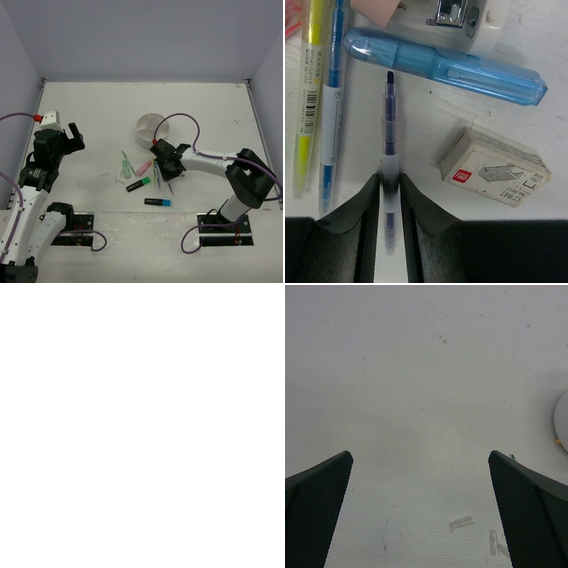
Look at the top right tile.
[request] What's the blue marker at pixel column 446, row 59's width?
[reply] 13 mm
[request] How far does the blue pen at pixel column 331, row 106 lie from the point of view of this shot?
[reply] 119 mm
[request] Is the breadth of the staple box at pixel column 493, row 168 smaller than 58 mm?
[reply] yes
